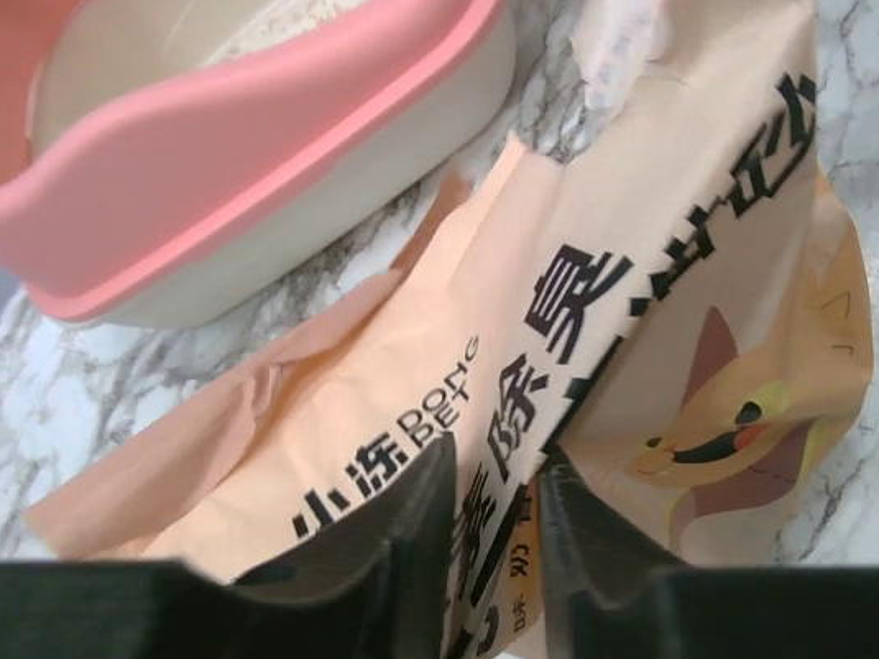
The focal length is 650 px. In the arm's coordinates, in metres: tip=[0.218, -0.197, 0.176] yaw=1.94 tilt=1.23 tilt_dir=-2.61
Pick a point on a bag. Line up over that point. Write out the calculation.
Bag: at (648, 304)
Spot straight below the gripper: (496, 455)
Offset right in the picture ≈ 0.045 m
Offset up in the picture ≈ 0.018 m
Picture right, in the arm's axes = (cos(yaw), sin(yaw)) = (cos(1.94), sin(1.94)) = (-0.361, 0.933)
Picture up, in the arm's axes = (-sin(yaw), cos(yaw)) = (-0.933, -0.361)
Move = offset right × picture right + offset up × picture up = 0.045 × (-0.361, 0.933) + 0.018 × (-0.933, -0.361) = (-0.033, 0.035) m
Goal = tip + move = (0.218, -0.197) + (-0.033, 0.035) = (0.185, -0.162) m
Length of the move = √((-0.033)² + 0.035²) = 0.048 m
Lined up before moving (within 0.02 m)? 0.048 ≥ 0.02, so no
